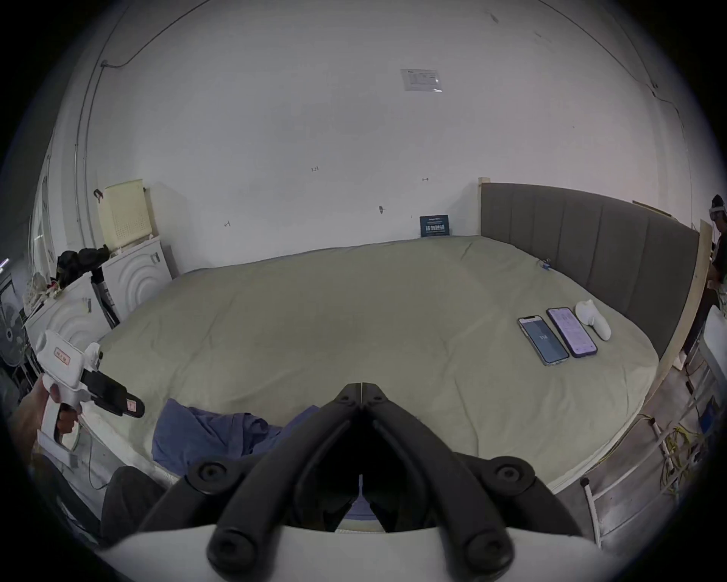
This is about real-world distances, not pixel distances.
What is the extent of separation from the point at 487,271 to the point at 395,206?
0.70m

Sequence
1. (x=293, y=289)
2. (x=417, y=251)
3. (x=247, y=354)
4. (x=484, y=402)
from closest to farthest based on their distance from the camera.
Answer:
(x=484, y=402), (x=247, y=354), (x=293, y=289), (x=417, y=251)

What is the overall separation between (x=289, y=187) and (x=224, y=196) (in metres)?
0.46

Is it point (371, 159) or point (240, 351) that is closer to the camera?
point (240, 351)

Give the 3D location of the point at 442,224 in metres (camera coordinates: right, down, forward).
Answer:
(0.473, -0.402, 1.188)

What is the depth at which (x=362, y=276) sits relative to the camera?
0.76m

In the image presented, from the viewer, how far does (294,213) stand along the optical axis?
3.824 feet

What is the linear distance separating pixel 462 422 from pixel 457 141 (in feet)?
4.35

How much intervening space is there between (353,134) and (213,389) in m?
1.25

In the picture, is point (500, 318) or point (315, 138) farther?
point (315, 138)

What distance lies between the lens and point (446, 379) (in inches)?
12.82

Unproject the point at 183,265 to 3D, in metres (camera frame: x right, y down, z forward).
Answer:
(-1.405, -0.205, 1.292)

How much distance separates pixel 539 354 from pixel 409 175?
1.08 meters

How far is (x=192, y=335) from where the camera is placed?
515mm

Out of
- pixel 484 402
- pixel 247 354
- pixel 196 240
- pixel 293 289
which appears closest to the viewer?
pixel 484 402

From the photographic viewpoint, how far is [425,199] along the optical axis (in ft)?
3.70

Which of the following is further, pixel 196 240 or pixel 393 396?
pixel 196 240

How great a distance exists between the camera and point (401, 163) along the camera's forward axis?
1.04 metres

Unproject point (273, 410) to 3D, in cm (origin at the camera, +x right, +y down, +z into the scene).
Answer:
(-15.1, 19.8, 30.5)

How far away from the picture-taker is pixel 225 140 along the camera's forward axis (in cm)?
93.3

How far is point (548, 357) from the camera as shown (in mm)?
303

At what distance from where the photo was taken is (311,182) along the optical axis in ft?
3.57

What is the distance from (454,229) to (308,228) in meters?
0.87
